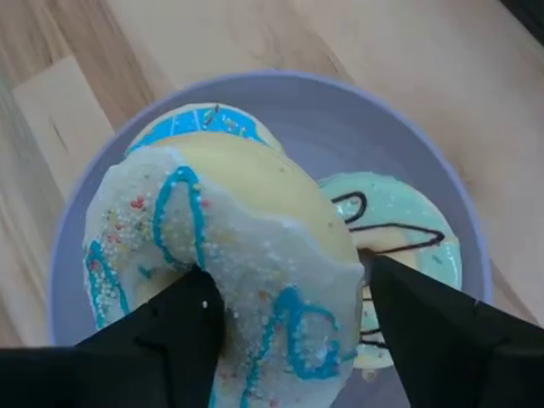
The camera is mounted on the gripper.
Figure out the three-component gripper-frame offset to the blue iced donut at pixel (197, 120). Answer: 0.034 m to the left / 0.038 m up / 0.045 m forward
